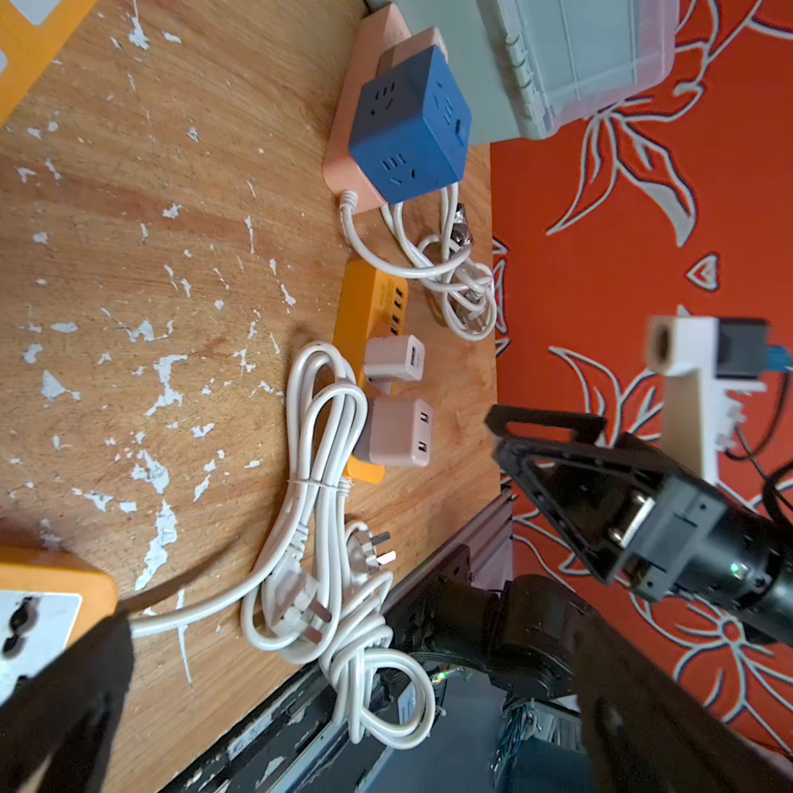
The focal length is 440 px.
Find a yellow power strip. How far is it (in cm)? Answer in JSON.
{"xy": [372, 293], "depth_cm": 33.1}
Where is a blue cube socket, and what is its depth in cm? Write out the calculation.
Location: (412, 125)
Edges: (353, 157), (466, 103)
Span in the image = √((466 − 353)² + (157 − 103)²) = 125 px
Physical span ≈ 8.4 cm
Depth = focal length × physical span ÷ span in the image = 440 × 8.4 ÷ 125 = 29.6 cm
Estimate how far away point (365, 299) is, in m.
0.333
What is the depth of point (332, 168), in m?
0.321
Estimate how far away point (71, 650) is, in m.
0.081
